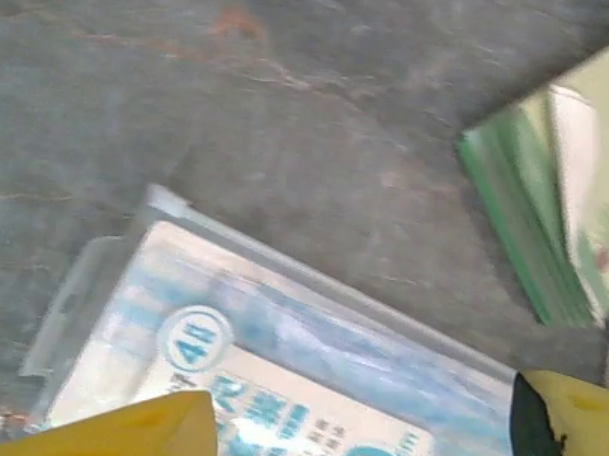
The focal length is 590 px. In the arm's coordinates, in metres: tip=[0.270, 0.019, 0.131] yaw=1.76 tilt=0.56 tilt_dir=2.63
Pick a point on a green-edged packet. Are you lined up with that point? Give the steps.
Green-edged packet: pixel (593, 202)
Spot straight below the gripper: (234, 274)
Offset right in the image ≈ 0.135 m
Offset up in the image ≈ 0.022 m
Image right, in the arm's axes = (cos(yaw), sin(yaw)) = (cos(1.76), sin(1.76)) = (-0.188, 0.982)
Image up, in the arm's axes = (-sin(yaw), cos(yaw)) = (-0.982, -0.188)
Move = offset right × image right + offset up × image up = 0.135 × (-0.188, 0.982) + 0.022 × (-0.982, -0.188) = (-0.047, 0.128) m
Goal = tip + move = (0.270, 0.019) + (-0.047, 0.128) = (0.223, 0.147) m
Distance to move = √((-0.047)² + 0.128²) = 0.136 m
Lined up (within 0.02 m)? 0.136 ≥ 0.02, so no
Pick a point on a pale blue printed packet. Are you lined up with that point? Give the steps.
Pale blue printed packet: pixel (288, 408)
Spot straight below the gripper: (234, 274)
Offset right in the image ≈ 0.016 m
Offset up in the image ≈ -0.048 m
Image right, in the arm's axes = (cos(yaw), sin(yaw)) = (cos(1.76), sin(1.76)) = (-0.188, 0.982)
Image up, in the arm's axes = (-sin(yaw), cos(yaw)) = (-0.982, -0.188)
Move = offset right × image right + offset up × image up = 0.016 × (-0.188, 0.982) + (-0.048) × (-0.982, -0.188) = (0.044, 0.025) m
Goal = tip + move = (0.270, 0.019) + (0.044, 0.025) = (0.314, 0.044) m
Distance to move = √(0.044² + 0.025²) = 0.051 m
Lined up (within 0.02 m)? 0.051 ≥ 0.02, so no
